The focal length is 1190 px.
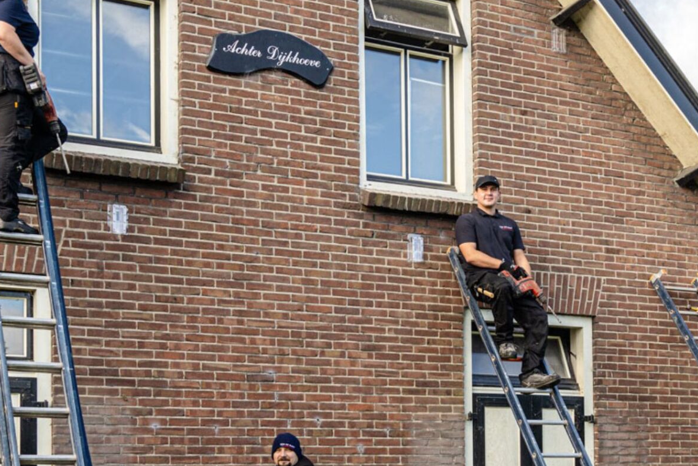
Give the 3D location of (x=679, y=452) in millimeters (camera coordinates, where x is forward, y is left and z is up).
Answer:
(10364, -2916, -1933)

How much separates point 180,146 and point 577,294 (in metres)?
3.65

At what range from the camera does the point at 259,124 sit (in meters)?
8.95

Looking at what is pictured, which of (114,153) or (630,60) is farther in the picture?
(630,60)

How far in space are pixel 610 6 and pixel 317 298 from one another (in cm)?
370

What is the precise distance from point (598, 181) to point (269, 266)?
3.35 metres

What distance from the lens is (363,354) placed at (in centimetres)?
906

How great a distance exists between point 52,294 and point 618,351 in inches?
218

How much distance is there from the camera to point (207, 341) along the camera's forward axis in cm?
841

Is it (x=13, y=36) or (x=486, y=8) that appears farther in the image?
(x=486, y=8)

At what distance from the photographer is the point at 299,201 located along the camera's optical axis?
29.6 ft

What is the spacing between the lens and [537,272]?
9.91 meters

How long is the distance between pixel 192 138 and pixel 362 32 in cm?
185

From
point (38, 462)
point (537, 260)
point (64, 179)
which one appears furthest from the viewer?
point (537, 260)

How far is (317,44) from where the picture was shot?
934 cm

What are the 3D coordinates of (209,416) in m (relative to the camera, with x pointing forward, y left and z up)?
(8.31, 0.98, -1.29)

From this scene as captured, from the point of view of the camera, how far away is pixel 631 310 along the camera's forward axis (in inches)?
409

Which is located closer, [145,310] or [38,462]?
[38,462]

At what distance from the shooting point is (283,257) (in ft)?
29.1

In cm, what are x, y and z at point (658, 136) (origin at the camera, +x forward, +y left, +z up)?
(1089, -282, 87)

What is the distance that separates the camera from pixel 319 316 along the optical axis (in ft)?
29.3

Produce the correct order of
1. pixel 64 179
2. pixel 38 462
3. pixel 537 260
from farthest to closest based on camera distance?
1. pixel 537 260
2. pixel 64 179
3. pixel 38 462

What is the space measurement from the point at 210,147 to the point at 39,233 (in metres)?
1.88
